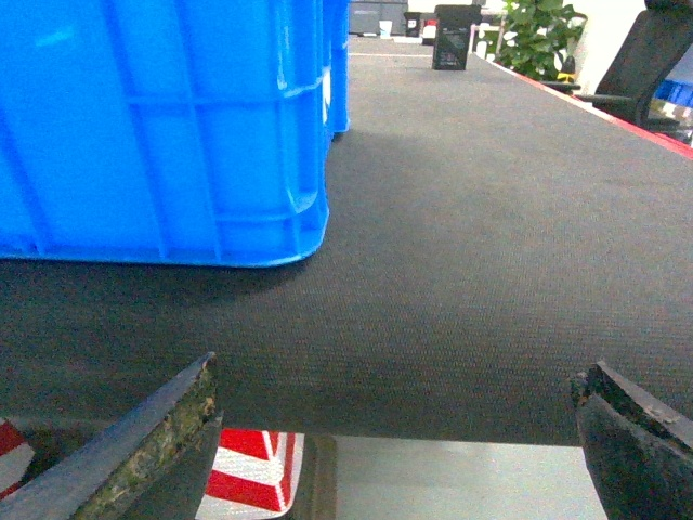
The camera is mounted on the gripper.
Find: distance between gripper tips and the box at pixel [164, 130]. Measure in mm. 152 millimetres
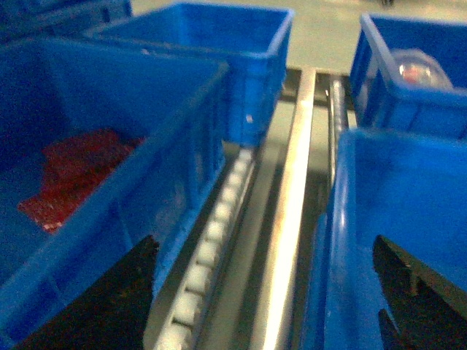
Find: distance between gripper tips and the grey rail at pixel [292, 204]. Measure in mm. 336 millimetres
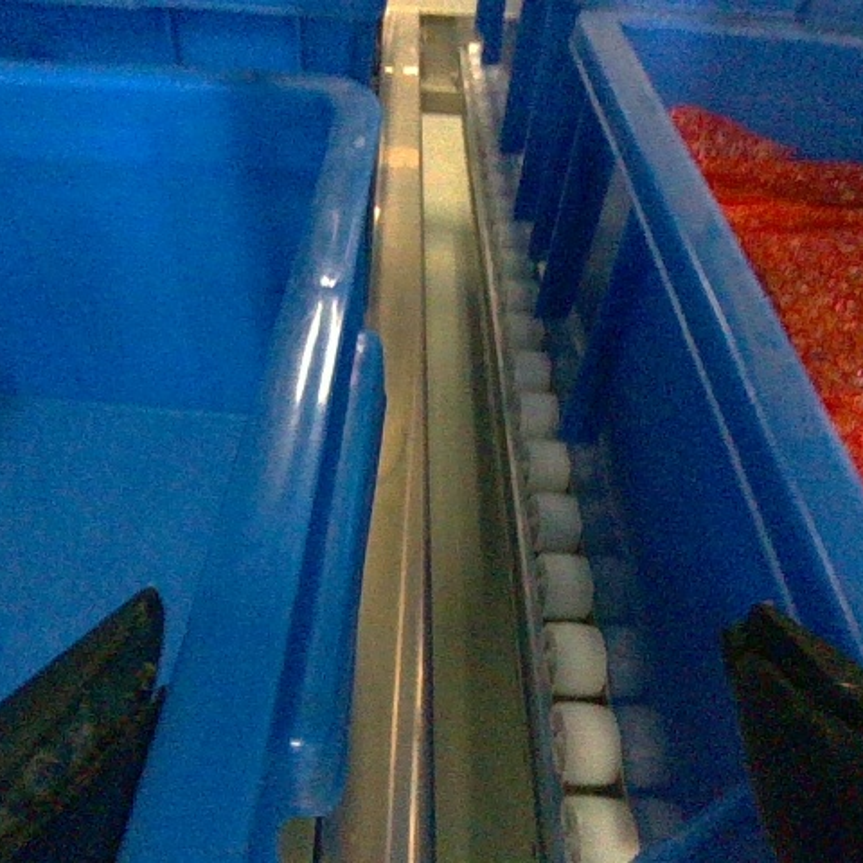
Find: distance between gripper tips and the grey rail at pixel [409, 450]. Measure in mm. 233 millimetres
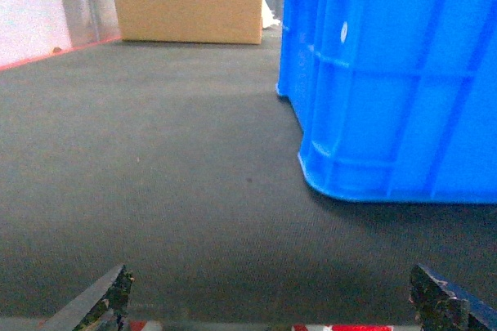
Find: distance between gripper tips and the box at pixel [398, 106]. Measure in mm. 147 millimetres
